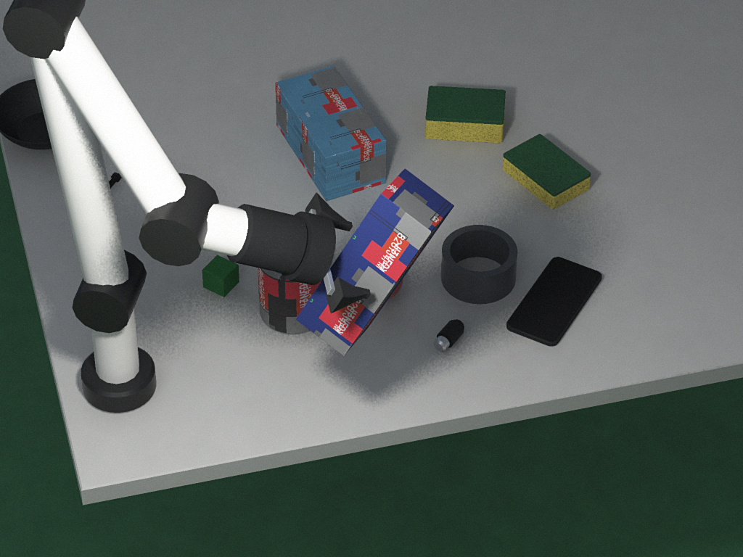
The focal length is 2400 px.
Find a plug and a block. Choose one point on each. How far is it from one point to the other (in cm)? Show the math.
Plug: at (449, 335), depth ~ 298.5 cm
Block: at (220, 275), depth ~ 304.3 cm
Offset across the image ~ 29.7 cm
Depth offset = 304.3 - 298.5 = 5.8 cm
Distance = sqrt(offset across the image**2 + depth offset**2) = sqrt(29.7**2 + 5.8**2) = 30.3 cm
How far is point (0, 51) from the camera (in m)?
3.414
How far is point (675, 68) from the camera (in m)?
3.393
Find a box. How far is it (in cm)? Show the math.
Pixel: (331, 133)
Edge pixels: (294, 76), (367, 188)
Apparent size = sqrt((367 - 294)**2 + (188 - 76)**2) = 134 px
Actual size ~ 18.7 cm
Depth = focal length * actual size / apparent size = 2400 * 18.7 / 134 = 334.9 cm
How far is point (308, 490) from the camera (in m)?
3.706
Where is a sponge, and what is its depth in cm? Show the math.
Pixel: (465, 114)
Edge pixels: (426, 112), (503, 116)
Apparent size = sqrt((503 - 426)**2 + (116 - 112)**2) = 77 px
Actual size ~ 10.5 cm
Depth = focal length * actual size / apparent size = 2400 * 10.5 / 77 = 327.3 cm
